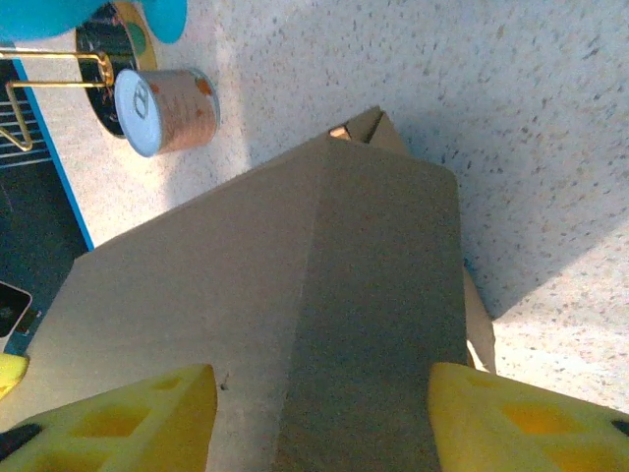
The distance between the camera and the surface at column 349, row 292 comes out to 4.3 inches.
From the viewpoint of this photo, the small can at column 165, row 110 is 12.7 inches away.
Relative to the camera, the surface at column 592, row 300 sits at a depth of 8.2 inches.
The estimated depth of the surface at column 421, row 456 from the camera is 3.6 inches.
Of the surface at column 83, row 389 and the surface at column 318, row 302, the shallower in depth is the surface at column 318, row 302.
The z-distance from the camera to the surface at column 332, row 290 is 4.3 inches.
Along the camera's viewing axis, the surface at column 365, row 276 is 4.4 inches out.
